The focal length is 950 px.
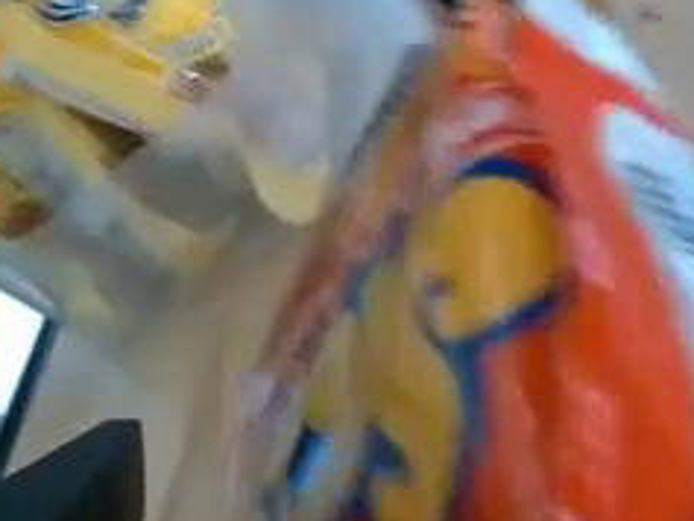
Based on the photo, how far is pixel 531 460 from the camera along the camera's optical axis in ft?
0.217

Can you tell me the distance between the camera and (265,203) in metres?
0.305

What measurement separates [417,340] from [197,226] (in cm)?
23.9

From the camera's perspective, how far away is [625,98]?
0.306 ft

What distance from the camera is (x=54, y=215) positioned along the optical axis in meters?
0.326

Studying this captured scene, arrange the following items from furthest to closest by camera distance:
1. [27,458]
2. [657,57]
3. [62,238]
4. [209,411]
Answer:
[27,458], [62,238], [209,411], [657,57]

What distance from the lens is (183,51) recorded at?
290mm

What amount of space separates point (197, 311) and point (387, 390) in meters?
0.253

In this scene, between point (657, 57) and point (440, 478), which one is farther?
point (657, 57)

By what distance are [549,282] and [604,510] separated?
0.062 ft

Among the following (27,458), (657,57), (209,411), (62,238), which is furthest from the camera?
(27,458)

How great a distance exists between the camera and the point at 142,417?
31.0 centimetres

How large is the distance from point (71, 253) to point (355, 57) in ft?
0.417

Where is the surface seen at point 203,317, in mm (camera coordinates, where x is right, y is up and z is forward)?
(-50, -20, 326)

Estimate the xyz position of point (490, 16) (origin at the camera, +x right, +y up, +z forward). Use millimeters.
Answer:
(15, 26, 104)

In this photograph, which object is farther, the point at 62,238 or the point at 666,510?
the point at 62,238

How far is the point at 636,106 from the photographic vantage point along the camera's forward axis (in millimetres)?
93

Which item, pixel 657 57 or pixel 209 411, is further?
pixel 209 411

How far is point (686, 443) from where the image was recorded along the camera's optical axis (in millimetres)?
62

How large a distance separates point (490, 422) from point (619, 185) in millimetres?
24

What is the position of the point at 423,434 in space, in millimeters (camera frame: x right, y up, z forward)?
(6, -14, 77)

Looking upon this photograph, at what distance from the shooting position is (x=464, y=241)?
82mm
